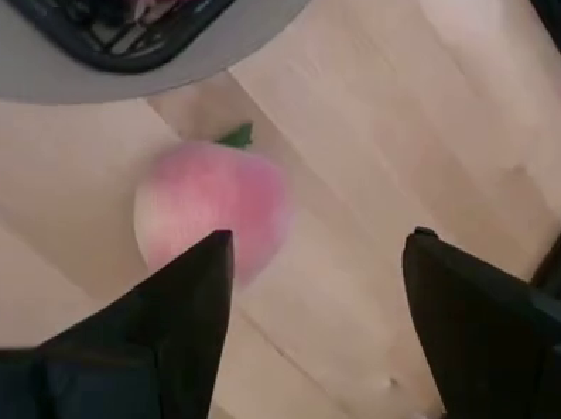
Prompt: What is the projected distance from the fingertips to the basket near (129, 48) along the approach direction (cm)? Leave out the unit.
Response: 14.6

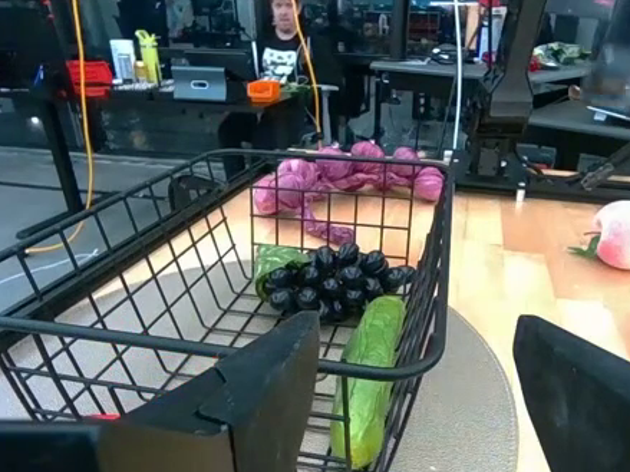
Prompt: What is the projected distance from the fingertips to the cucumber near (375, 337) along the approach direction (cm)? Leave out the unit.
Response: 19.2

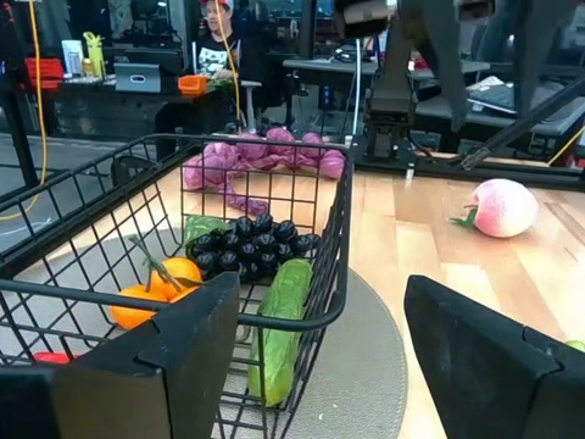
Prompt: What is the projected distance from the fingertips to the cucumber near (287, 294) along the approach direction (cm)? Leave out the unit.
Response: 19.9

